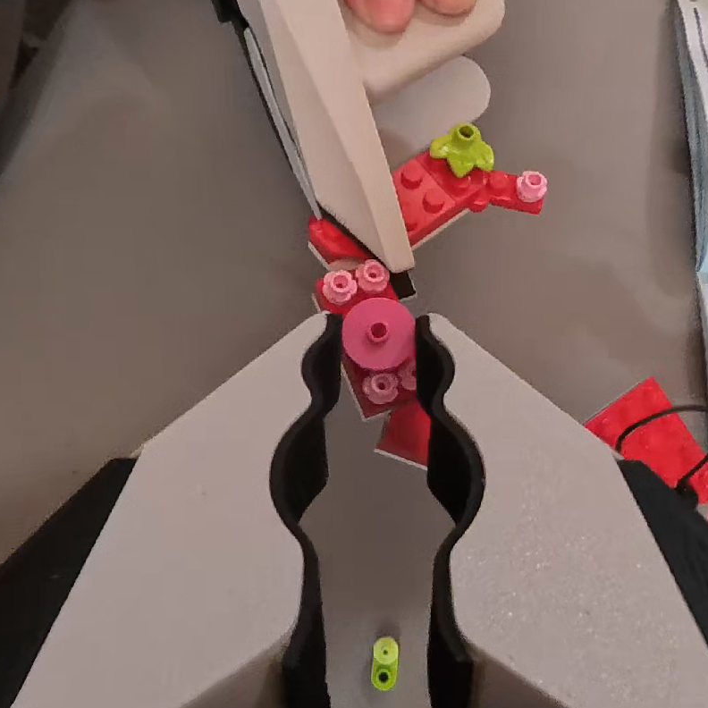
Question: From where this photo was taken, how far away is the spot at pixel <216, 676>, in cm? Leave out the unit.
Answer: 6.8

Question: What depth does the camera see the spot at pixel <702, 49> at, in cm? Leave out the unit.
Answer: 26.3

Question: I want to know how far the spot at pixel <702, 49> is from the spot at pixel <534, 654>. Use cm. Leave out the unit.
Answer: 26.4

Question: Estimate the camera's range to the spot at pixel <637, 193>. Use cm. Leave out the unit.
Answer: 26.3

